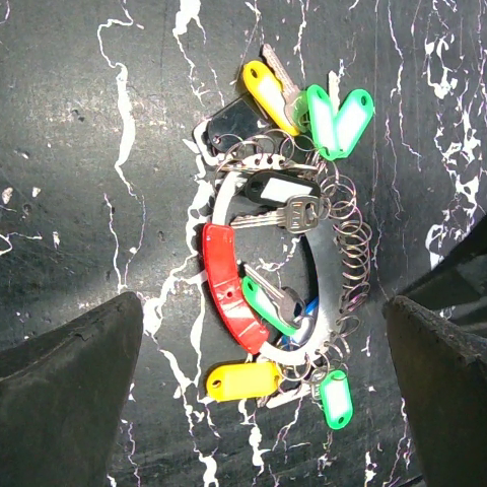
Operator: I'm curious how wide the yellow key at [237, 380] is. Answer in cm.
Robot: Probably around 2.2 centimeters.
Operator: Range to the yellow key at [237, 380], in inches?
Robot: Around 10.3 inches.
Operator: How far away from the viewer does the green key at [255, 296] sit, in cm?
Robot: The camera is 25.3 centimeters from the green key at [255, 296].
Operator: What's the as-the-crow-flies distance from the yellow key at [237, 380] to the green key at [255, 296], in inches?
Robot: Around 2.1 inches.
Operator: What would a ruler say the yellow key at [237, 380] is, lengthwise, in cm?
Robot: It measures roughly 4.8 centimeters.
